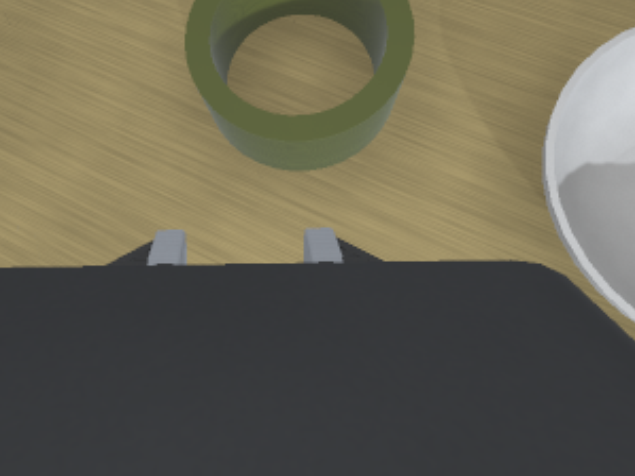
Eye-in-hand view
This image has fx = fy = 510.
Operator: Where along the depth axis is pixel column 92, row 185, counting from the camera? I need it in m.
Robot: 0.25
Operator: Looking at this photo, what's the depth of pixel column 5, row 175? I need it in m.
Robot: 0.25
Operator: I need to know if pixel column 527, row 164 is closer than 0.11 m to the camera. (Y/N)
Robot: N.
Operator: Please report the distance between the lens and pixel column 430, row 122. I need it in m.
Robot: 0.26
Operator: What is the distance between pixel column 527, row 164 and pixel column 5, row 175, measured point to point? I need it in m.
Robot: 0.26
Operator: Measure the straight-line distance from pixel column 92, row 185 to pixel column 430, row 122. I need it in m.
Robot: 0.17
